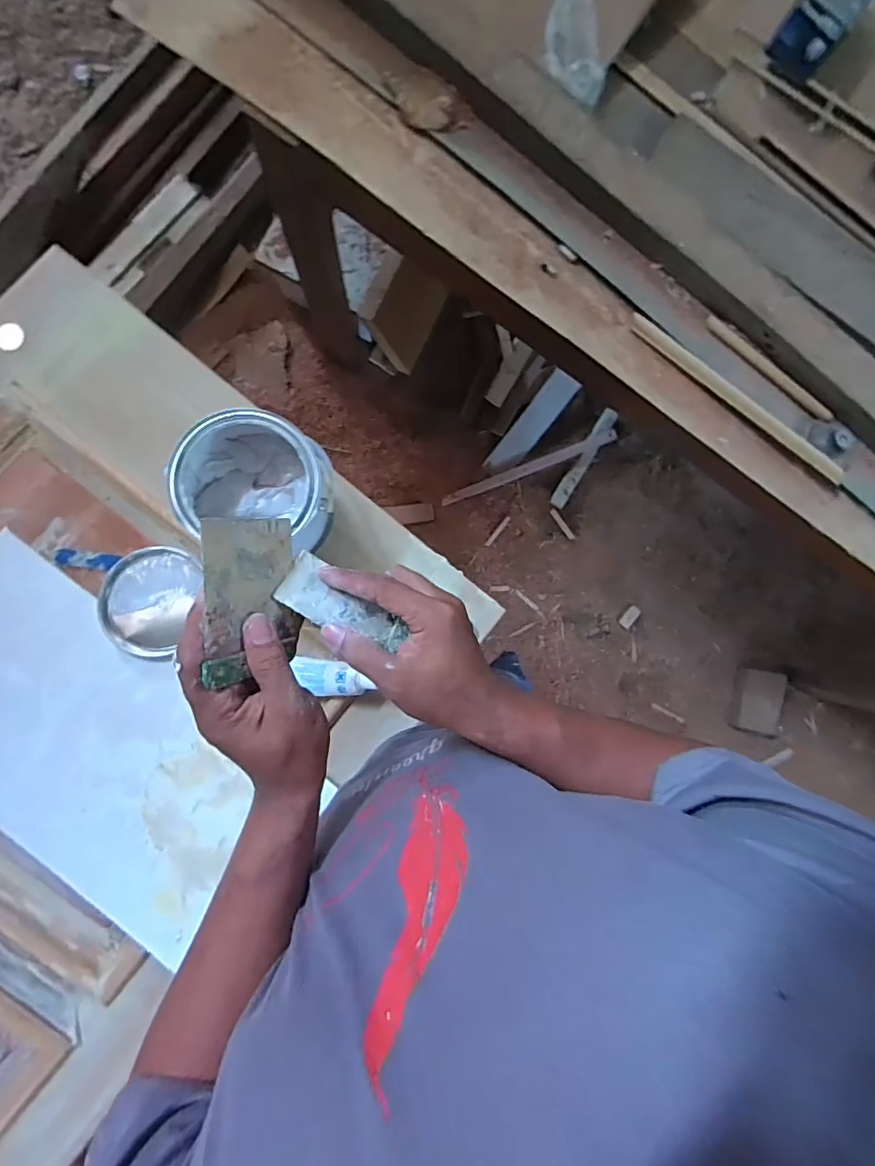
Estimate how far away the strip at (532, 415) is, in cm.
146.2
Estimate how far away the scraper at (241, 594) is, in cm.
35.0
